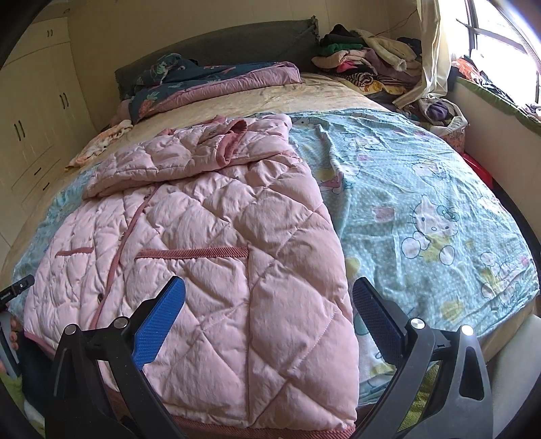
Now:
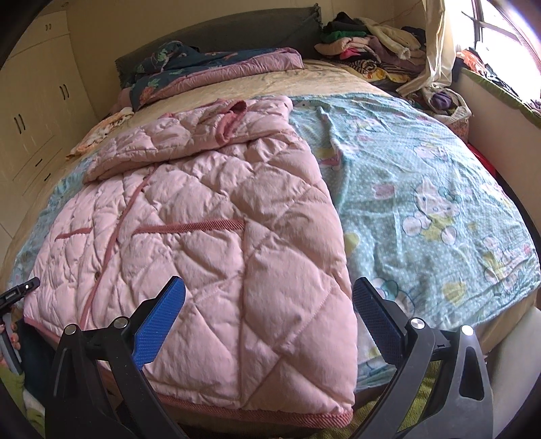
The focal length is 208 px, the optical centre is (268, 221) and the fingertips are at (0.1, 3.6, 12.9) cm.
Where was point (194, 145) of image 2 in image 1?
[195, 166]
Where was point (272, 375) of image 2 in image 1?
[279, 397]
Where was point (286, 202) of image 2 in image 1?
[289, 230]
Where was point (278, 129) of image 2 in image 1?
[278, 150]
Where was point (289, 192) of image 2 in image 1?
[292, 219]
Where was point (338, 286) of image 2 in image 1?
[340, 312]
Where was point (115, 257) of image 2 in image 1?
[118, 280]
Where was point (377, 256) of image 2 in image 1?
[377, 280]
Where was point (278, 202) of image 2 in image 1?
[281, 230]
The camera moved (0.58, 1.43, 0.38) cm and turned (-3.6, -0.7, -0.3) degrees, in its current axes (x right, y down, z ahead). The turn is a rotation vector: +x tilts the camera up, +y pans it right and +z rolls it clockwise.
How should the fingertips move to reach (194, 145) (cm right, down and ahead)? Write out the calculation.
Same point in image 1: (195, 166)
Lens distortion: small
Corrected for the turn = (195, 166) rotated by (3.6, 0.7, 0.3) degrees = (197, 152)
Disparity in y = 152 - 145 = 7 px, too small to triangulate
Depth ≈ 30.2 cm
Right of the camera ≈ -11.8 cm
Down from the camera ≈ -12.3 cm
From the fingertips = (right, down, depth) - fingertips = (-11.8, -12.3, 30.2) - (0.1, 3.6, 12.9) = (-11.9, -15.9, 17.3) cm
Between the fingers? no
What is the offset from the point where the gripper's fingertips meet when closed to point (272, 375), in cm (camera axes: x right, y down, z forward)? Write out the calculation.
Same point in image 1: (279, 397)
Lens distortion: too large to triangulate
Depth ≈ 11.0 cm
Right of the camera ≈ 0.2 cm
Down from the camera ≈ 10.2 cm
From the fingertips = (right, down, depth) - fingertips = (0.2, 10.2, 11.0) - (0.1, 3.6, 12.9) = (0.1, 6.6, -1.9) cm
Between the fingers? no
